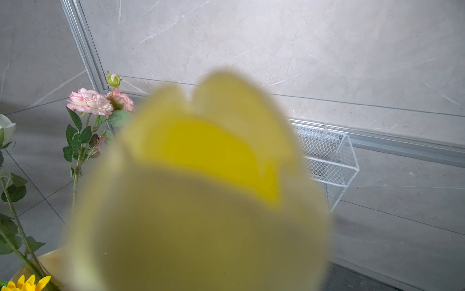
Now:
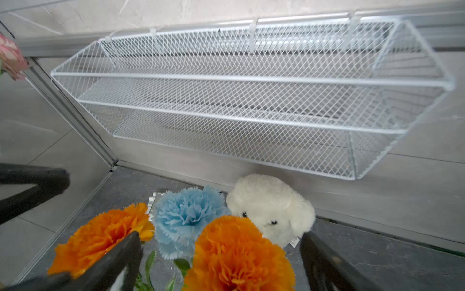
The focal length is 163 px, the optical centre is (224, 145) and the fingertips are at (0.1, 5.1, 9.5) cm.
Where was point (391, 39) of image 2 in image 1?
[343, 141]
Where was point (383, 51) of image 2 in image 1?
[340, 145]
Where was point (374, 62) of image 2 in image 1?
[337, 150]
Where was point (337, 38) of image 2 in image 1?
[318, 135]
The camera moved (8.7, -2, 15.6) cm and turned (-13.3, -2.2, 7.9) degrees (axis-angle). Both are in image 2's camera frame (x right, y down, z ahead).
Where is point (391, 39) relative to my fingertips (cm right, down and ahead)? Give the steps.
Match in image 1: (343, 141)
Lens distortion: small, but non-square pixels can throw off triangulation
Estimated depth ≈ 17.0 cm
Right of the camera ≈ 17.6 cm
Down from the camera ≈ -10.3 cm
Offset = (right, down, depth) - fingertips = (17.6, -10.3, 17.0) - (0.1, 5.1, 9.5) = (17.5, -15.4, 7.5) cm
Between the fingers? no
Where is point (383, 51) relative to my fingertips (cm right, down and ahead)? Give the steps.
Match in image 1: (340, 145)
Lens distortion: small, but non-square pixels can throw off triangulation
Estimated depth ≈ 17.7 cm
Right of the camera ≈ 17.4 cm
Down from the camera ≈ -9.6 cm
Offset = (right, down, depth) - fingertips = (17.4, -9.6, 17.7) - (0.1, 5.1, 9.5) = (17.3, -14.7, 8.2) cm
Between the fingers? no
